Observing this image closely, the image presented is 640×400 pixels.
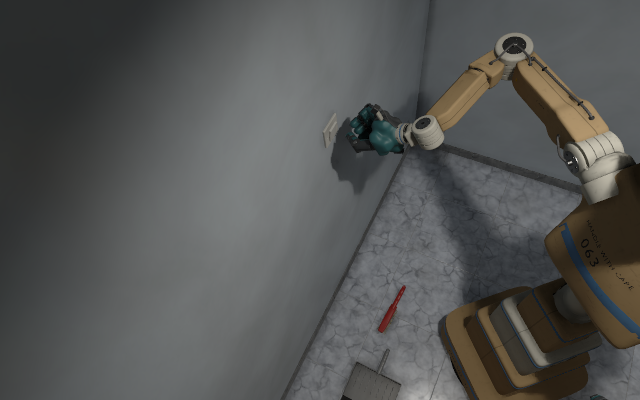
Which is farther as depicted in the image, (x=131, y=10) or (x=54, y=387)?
(x=54, y=387)

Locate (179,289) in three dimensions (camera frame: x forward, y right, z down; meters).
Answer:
(0.909, -0.304, 0.193)

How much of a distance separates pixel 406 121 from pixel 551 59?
0.79 meters

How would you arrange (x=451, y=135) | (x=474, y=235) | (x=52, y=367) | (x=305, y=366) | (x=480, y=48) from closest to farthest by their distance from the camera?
(x=52, y=367) < (x=480, y=48) < (x=305, y=366) < (x=474, y=235) < (x=451, y=135)

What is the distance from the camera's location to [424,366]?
7.006 feet

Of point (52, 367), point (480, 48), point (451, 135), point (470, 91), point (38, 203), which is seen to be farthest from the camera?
point (451, 135)

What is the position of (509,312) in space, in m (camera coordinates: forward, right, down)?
(1.555, 0.701, 0.416)

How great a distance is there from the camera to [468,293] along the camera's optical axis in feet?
7.53

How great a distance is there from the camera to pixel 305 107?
45.45 inches

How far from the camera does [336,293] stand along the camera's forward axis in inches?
92.47

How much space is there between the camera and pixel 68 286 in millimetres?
633

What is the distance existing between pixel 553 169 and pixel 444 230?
0.72 m

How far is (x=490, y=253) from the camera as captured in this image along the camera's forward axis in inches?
94.16

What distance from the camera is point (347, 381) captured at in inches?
84.31

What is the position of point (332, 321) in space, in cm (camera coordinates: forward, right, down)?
(230.1, 6.8, 66.5)

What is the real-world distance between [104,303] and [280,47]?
62.3 centimetres

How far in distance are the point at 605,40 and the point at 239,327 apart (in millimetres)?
1816

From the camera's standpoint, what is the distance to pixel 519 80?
1.14 meters

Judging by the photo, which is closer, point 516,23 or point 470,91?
point 470,91

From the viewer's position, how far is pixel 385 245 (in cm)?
248.9

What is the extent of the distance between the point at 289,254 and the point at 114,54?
0.98 meters

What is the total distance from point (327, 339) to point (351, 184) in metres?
0.92
